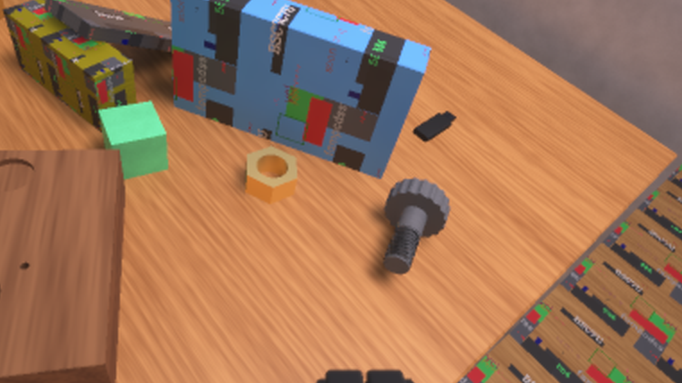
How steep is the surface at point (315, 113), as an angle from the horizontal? 90 deg
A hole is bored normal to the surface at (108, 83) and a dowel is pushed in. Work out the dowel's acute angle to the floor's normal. 89 deg
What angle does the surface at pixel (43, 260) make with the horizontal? 0 deg
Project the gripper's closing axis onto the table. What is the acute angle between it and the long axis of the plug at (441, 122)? 44 deg
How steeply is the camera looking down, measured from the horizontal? 47 deg
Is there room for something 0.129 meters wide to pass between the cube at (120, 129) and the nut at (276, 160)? no
